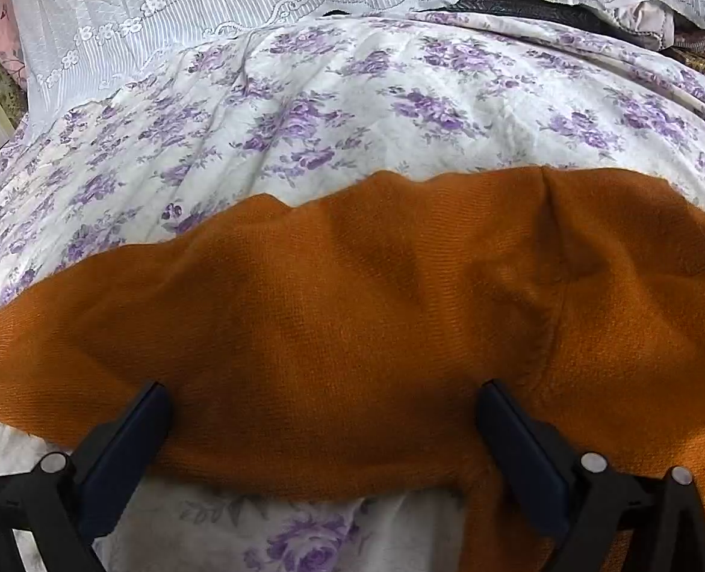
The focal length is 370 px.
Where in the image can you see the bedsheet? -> (341, 86)
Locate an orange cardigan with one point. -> (389, 321)
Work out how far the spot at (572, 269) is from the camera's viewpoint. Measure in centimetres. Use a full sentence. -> In this image, the depth of the spot at (572, 269) is roughly 12.1 cm.
